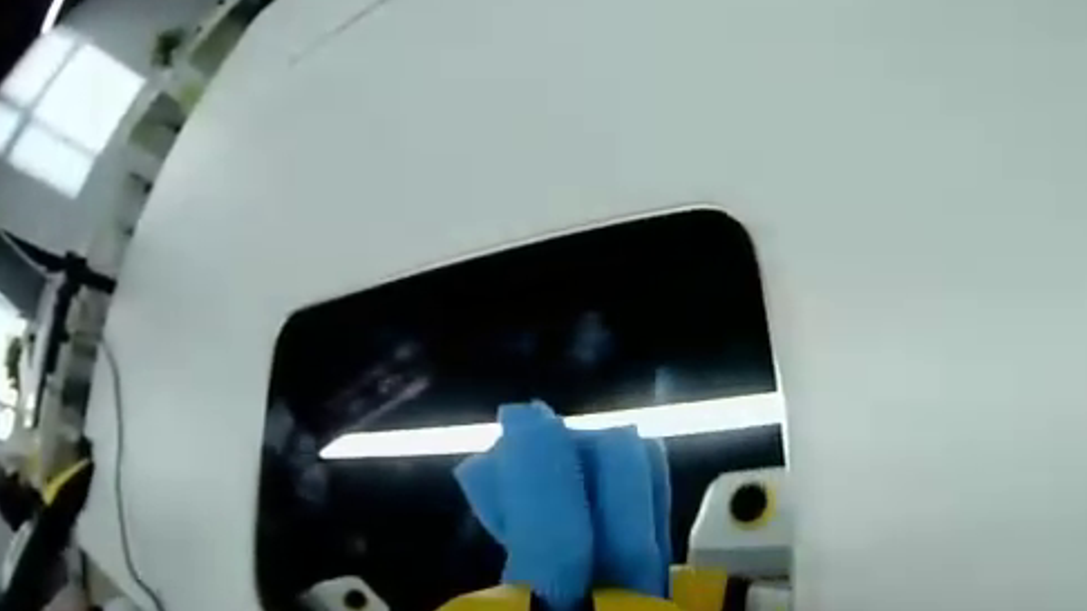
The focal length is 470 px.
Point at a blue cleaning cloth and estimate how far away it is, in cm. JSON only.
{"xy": [573, 504], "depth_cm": 10.9}
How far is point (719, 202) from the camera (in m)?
0.147
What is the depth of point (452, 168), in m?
0.208
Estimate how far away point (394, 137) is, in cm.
24.1
